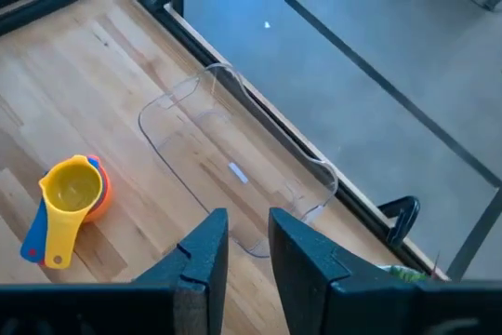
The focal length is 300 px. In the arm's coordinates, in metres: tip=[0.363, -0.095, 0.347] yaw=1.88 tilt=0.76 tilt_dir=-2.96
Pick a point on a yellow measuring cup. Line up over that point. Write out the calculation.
Yellow measuring cup: pixel (72, 181)
Going straight down, the gripper lands at: (200, 275)
Error right in the image ≈ -0.185 m
Error up in the image ≈ 0.116 m
Image right, in the arm's axes = (cos(yaw), sin(yaw)) = (cos(1.88), sin(1.88)) = (-0.304, 0.953)
Image up, in the arm's axes = (-sin(yaw), cos(yaw)) = (-0.953, -0.304)
Move = error right · image right + error up · image up = -0.185 · (-0.304, 0.953) + 0.116 · (-0.953, -0.304) = (-0.054, -0.212) m
Goal = tip + move = (0.363, -0.095) + (-0.054, -0.212) = (0.309, -0.307) m
Distance to move = √((-0.054)² + (-0.212)²) = 0.219 m
Already lined up (within 0.02 m)? 0.219 ≥ 0.02, so no
